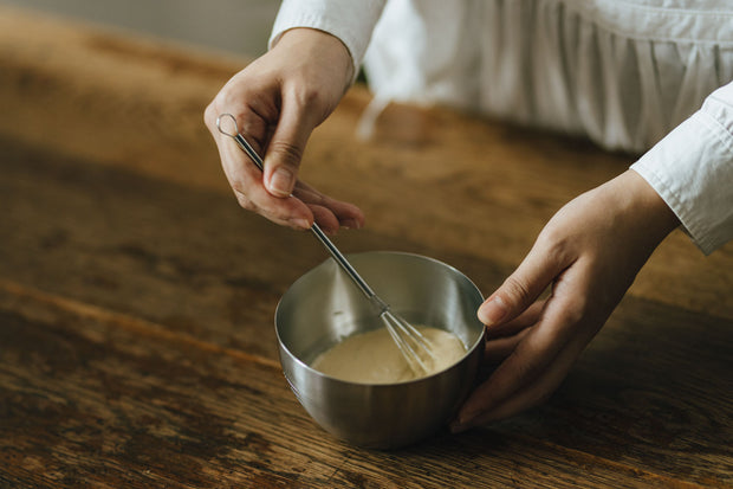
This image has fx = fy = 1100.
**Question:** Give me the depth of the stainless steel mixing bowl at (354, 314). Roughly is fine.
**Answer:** 65 centimeters

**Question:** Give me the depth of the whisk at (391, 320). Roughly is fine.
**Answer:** 64 centimeters

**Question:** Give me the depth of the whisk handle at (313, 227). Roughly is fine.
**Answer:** 59 centimeters

